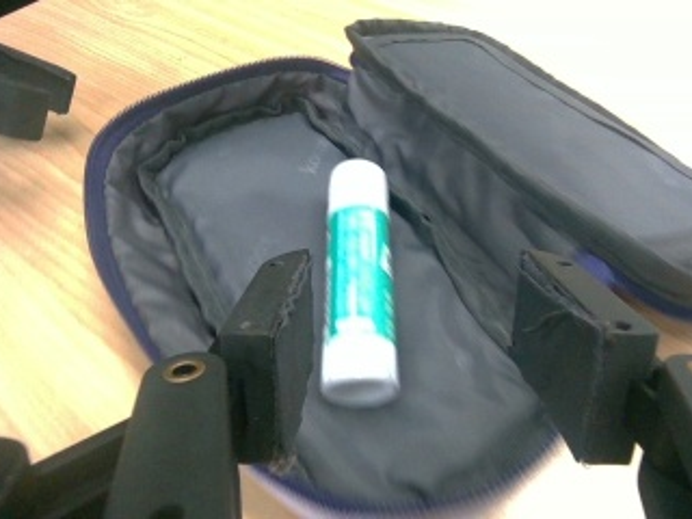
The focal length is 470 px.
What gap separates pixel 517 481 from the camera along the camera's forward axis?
5.40 inches

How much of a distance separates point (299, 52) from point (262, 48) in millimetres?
27

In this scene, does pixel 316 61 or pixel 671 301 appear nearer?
pixel 671 301

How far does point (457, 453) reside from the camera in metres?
0.146

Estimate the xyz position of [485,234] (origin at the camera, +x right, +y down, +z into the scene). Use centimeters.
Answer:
(5.5, -1.0, 18.1)

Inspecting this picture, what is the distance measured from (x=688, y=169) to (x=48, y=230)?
0.979ft

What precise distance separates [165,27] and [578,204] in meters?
0.332

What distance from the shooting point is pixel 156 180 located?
0.234 m

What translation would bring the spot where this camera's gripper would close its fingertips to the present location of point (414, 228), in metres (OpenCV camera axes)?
(0.014, -0.020, 0.092)

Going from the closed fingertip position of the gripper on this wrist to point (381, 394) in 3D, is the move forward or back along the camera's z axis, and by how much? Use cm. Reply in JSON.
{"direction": "forward", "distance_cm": 4.2}

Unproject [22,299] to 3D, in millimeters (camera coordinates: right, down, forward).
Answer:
(-142, 18, 216)

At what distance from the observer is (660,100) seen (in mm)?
246

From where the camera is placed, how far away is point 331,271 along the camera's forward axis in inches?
6.77

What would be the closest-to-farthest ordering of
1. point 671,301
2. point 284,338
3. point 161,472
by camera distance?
point 161,472, point 284,338, point 671,301

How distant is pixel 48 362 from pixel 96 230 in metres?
0.058

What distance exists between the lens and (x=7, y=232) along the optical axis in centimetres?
24.3

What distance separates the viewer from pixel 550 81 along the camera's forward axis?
247 millimetres

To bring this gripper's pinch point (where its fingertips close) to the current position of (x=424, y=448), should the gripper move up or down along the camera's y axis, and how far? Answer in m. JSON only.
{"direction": "down", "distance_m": 0.054}

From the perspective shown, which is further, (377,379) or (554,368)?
(377,379)

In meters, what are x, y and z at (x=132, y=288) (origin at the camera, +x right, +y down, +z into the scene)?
(-0.075, 0.010, 0.171)

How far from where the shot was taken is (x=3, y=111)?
202 mm

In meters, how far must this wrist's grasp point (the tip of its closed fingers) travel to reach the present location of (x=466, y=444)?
0.067

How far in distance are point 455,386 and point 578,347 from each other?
3.59 inches

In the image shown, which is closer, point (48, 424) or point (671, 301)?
point (671, 301)

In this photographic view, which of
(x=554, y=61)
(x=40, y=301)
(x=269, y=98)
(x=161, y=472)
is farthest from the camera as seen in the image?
(x=554, y=61)

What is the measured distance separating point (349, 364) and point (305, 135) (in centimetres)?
14.1

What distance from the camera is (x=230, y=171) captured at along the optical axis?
0.235 meters
